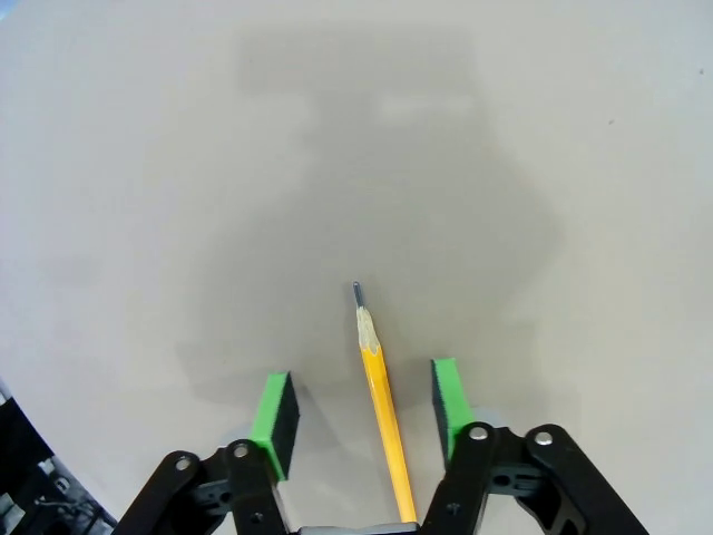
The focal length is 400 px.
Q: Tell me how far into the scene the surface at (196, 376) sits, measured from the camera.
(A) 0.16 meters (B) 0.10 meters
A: A
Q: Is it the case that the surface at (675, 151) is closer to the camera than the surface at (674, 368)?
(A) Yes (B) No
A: A
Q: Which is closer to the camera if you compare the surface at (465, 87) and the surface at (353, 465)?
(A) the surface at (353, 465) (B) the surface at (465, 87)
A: B
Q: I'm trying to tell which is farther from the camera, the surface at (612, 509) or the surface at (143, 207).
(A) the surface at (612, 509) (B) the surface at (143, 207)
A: B
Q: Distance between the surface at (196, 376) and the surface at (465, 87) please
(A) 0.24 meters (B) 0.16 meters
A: B
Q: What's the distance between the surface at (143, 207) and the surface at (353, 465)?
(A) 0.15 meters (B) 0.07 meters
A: A
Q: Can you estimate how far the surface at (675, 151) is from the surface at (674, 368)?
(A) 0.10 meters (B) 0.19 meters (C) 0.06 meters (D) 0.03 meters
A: A
